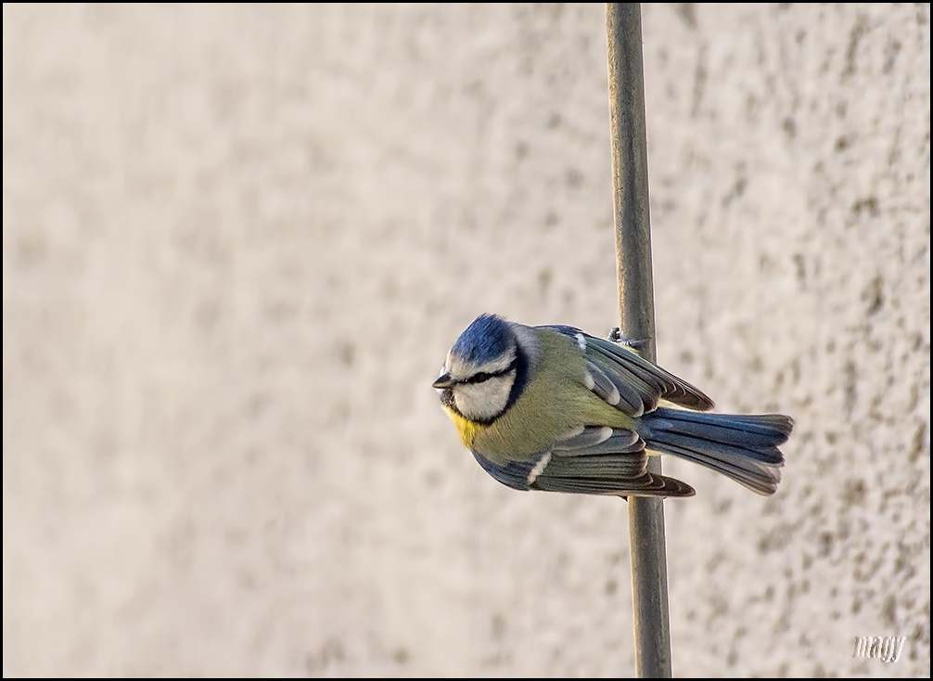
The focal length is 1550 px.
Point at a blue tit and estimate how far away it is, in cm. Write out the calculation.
Pixel: (591, 415)
Edges: (434, 381), (781, 460)
Apparent size = sqrt((781 - 434)**2 + (460 - 381)**2) = 356 px
True size ~ 11.2 cm
Depth = focal length * true size / apparent size = 1550 * 11.2 / 356 = 48.8 cm
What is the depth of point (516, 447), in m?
0.495
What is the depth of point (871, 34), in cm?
59.8
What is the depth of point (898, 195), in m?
0.592
